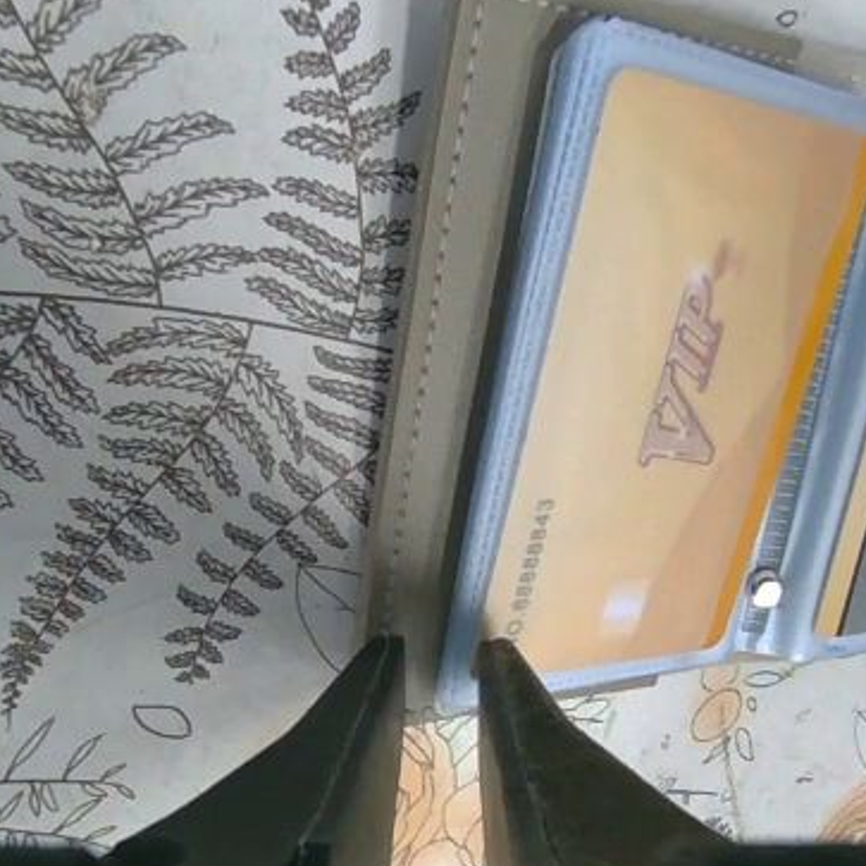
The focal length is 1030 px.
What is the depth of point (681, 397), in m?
0.149
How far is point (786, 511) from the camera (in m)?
0.175
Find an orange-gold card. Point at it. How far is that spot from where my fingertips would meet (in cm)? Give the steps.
Where the fingertips would meet: at (441, 658), depth ≈ 14.9 cm
Orange-gold card: at (728, 182), depth ≈ 13.7 cm
Ahead = object depth − fingertip depth = 13.7 − 14.9 = -1.2 cm
Right of the fingertips ≈ 3.9 cm
Down from the fingertips ≈ -6.5 cm
Distance = √(ahead² + right² + down²) = √((-1.2)² + 3.9² + (-6.5)²) = 7.7 cm
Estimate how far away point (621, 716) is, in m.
0.186
